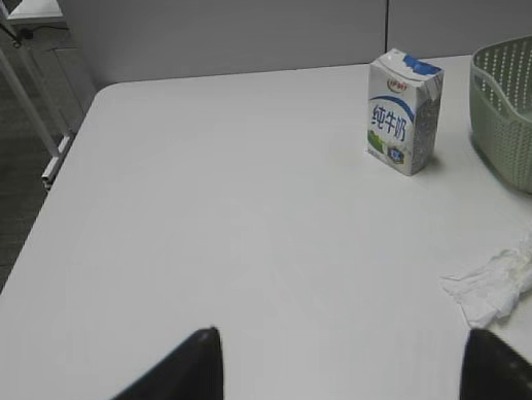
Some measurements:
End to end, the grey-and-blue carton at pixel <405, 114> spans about 4.2 inches.
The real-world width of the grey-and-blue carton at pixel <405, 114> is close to 2.6 inches.
